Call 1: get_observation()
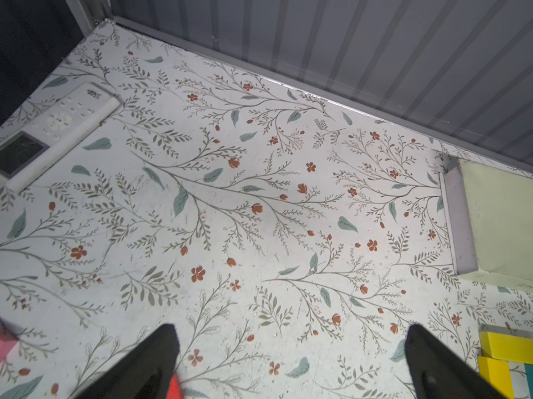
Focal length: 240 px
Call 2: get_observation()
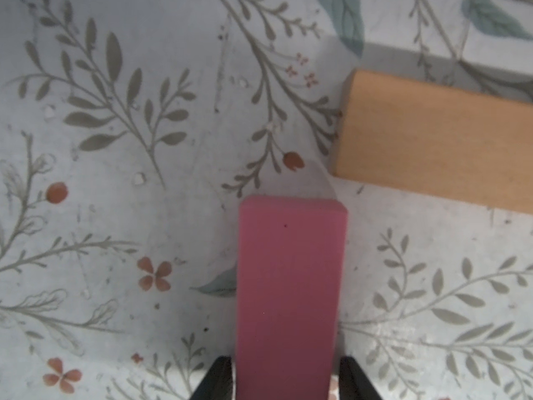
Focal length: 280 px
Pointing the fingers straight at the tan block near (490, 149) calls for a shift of 5 cm right and 7 cm up.
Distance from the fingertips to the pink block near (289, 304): 3 cm.
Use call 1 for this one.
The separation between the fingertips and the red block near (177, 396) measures 20 cm.
